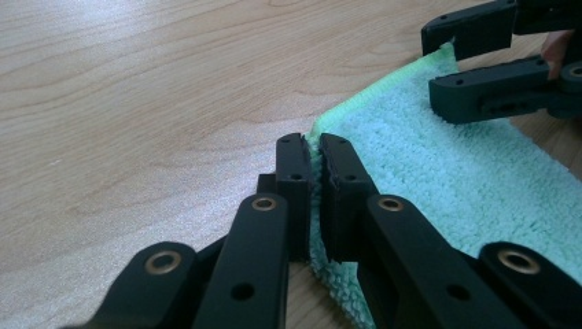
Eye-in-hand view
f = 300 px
> State how much farther from the camera point (194, 54) is than point (87, 192). Roughly is fine.
about 3 cm
> whats closer to the camera point (65, 114) or point (177, 47)
point (65, 114)
> The towel at pixel (438, 158) is less than 6.6 cm from camera, true?
no
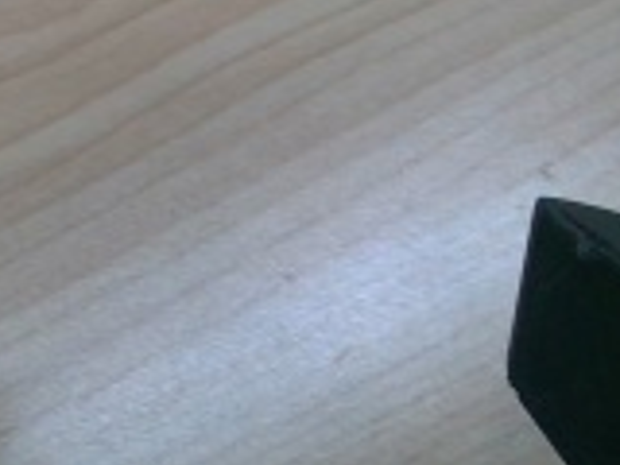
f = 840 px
> Point (172, 253) is less than 7 cm from camera, true?
no
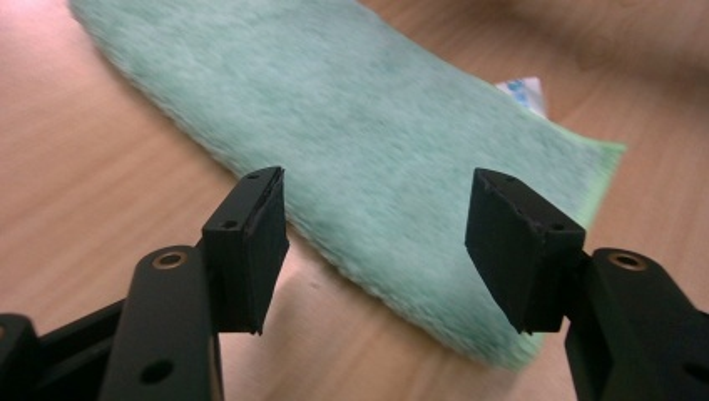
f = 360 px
> The small white tag at pixel (522, 91) is less than 10 cm from camera, true?
no
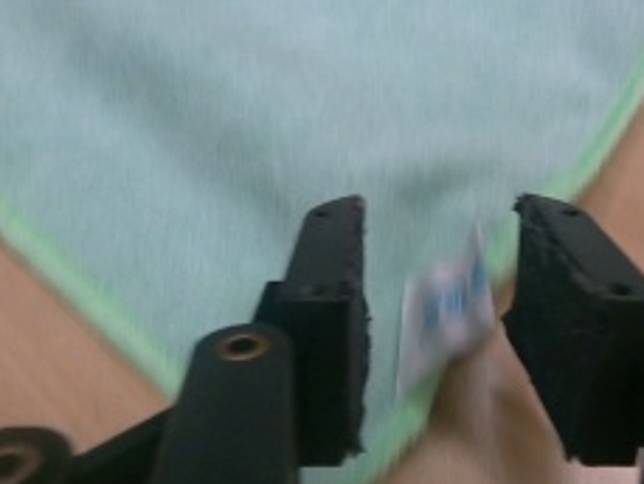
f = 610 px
> The small white care label at pixel (442, 310) is less than 6 cm from camera, true?
no
